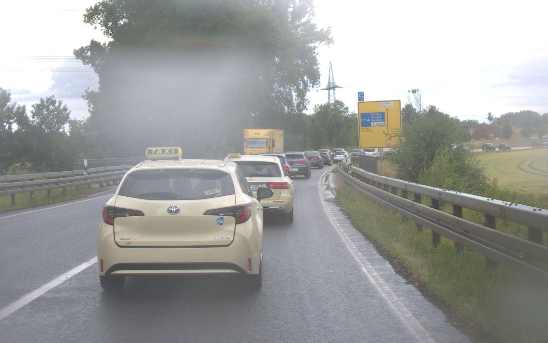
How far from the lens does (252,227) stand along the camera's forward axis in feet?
32.5

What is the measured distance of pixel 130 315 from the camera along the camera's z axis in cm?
932

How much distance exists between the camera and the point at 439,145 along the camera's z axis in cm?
3300

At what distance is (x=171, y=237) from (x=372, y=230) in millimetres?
8826

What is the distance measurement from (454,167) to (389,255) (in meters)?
16.5

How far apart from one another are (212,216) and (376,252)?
612 centimetres

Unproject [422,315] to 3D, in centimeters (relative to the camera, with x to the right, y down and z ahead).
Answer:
(142, 138, 924)

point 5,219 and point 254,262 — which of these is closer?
point 254,262

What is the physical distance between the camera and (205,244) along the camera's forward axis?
9.72 meters

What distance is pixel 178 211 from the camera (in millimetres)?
9681

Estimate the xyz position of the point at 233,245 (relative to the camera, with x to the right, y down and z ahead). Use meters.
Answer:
(-0.39, 0.76, 9.73)

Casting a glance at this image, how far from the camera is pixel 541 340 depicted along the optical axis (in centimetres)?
720

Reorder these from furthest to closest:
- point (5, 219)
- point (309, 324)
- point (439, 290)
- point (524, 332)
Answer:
point (5, 219) → point (439, 290) → point (309, 324) → point (524, 332)

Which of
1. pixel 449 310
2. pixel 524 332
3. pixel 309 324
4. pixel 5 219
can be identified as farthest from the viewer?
pixel 5 219

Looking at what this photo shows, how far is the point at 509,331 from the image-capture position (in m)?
7.94

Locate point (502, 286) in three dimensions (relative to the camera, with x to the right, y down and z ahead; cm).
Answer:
(238, 122, 1011)

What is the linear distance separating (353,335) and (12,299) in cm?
387

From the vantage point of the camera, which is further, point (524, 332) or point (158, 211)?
point (158, 211)

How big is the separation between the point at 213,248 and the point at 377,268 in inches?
154

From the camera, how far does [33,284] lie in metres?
11.2

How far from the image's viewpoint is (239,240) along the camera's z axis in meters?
9.76

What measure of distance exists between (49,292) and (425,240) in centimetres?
764

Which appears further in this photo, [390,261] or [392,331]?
[390,261]
